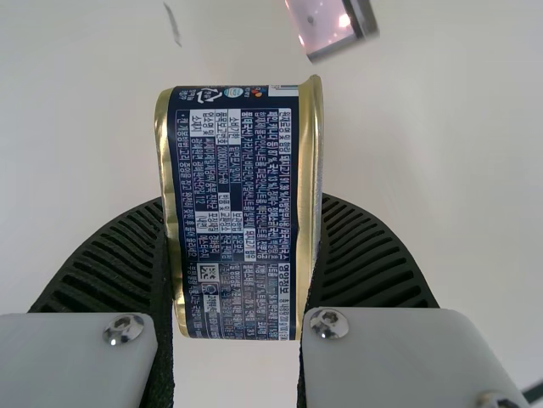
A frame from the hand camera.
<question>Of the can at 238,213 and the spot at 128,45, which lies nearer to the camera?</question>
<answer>The can at 238,213 is nearer.</answer>
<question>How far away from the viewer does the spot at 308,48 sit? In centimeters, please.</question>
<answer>About 22 centimeters.</answer>
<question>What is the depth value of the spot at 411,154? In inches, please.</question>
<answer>Maybe 10 inches.</answer>
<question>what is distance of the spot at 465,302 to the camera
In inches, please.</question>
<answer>Approximately 11 inches.</answer>
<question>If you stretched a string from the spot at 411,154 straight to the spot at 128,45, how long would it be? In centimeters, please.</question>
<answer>I'd say 20 centimeters.</answer>
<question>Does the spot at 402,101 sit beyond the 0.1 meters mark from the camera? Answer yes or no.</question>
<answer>yes</answer>
